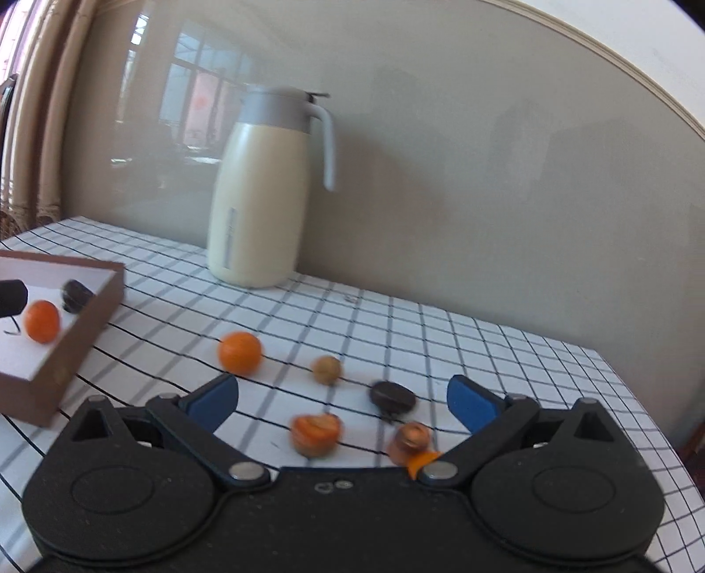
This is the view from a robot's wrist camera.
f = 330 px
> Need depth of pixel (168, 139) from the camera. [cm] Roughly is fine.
51 cm
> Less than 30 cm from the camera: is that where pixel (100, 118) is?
nope
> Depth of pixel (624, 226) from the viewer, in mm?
438 mm
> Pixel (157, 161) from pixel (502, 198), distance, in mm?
632 mm
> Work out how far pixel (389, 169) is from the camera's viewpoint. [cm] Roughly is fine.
48 cm
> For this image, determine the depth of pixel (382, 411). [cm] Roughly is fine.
27 cm
